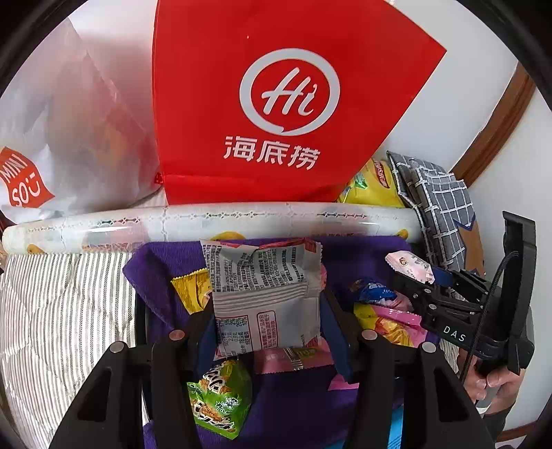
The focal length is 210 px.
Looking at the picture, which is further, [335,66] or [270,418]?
[270,418]

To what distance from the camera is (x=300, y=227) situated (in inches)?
8.53

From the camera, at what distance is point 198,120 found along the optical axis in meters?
0.15

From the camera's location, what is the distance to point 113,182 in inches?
6.60

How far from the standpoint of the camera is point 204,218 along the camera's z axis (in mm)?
186

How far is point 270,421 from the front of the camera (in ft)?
0.47

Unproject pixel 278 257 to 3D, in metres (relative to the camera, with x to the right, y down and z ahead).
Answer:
(0.003, 0.009, 0.105)

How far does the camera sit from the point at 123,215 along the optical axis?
163 mm

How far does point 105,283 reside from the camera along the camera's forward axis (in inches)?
6.70

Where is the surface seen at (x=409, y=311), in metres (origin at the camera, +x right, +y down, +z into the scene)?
(0.166, 0.087, 0.208)

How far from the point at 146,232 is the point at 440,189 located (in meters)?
0.50

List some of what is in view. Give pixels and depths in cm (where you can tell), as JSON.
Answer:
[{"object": "purple cloth", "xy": [162, 266], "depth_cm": 17.7}, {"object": "green packet", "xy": [219, 400], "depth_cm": 10.8}, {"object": "white plastic bag", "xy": [51, 138]}, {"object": "red paper bag", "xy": [276, 103], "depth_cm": 15.0}, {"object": "rolled white sheet", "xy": [207, 224], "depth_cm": 18.7}]

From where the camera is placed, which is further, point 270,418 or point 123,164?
point 123,164

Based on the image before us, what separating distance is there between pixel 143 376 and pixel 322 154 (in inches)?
8.90

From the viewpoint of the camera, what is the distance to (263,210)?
20.5cm

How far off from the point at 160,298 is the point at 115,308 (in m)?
0.06

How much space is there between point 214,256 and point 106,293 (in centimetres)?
16.7

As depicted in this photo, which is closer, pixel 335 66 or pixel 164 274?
pixel 335 66
